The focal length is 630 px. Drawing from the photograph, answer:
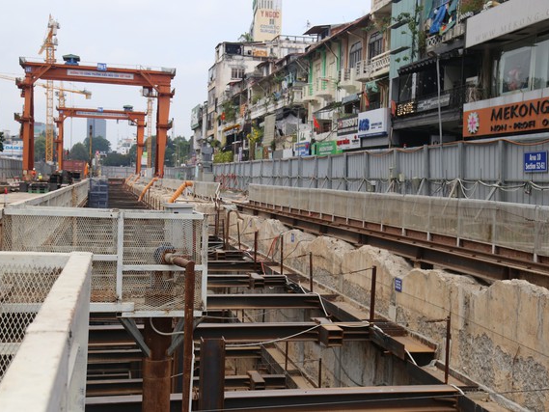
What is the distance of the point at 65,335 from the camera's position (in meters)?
2.71

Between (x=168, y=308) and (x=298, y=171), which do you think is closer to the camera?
(x=168, y=308)

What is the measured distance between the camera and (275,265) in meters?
20.8

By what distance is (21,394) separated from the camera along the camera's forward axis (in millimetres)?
2033

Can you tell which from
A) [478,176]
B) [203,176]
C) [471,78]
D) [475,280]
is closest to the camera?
[475,280]

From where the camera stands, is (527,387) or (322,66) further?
(322,66)

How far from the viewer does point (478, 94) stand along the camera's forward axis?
98.6 feet

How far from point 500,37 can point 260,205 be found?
14.2 m

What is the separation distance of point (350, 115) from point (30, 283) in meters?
42.5

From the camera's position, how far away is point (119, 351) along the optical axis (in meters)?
15.3

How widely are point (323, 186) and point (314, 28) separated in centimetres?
3470

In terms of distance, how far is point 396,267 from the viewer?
13.7 metres

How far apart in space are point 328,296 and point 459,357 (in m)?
5.60

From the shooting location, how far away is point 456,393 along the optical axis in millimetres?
9194

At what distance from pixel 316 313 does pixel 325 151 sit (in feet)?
113

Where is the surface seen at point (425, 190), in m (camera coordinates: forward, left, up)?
(21.34, -5.09, 0.52)

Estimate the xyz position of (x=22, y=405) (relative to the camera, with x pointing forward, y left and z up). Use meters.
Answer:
(1.93, 0.77, -0.61)

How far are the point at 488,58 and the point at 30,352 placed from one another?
102 feet

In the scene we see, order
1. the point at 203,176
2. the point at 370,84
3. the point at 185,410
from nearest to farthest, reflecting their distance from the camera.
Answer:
the point at 185,410 < the point at 370,84 < the point at 203,176

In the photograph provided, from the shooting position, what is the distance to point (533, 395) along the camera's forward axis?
859cm

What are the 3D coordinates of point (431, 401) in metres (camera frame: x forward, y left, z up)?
(9.01, -2.23, -2.78)

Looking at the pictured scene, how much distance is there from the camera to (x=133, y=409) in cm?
876

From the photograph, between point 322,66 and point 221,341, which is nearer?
point 221,341
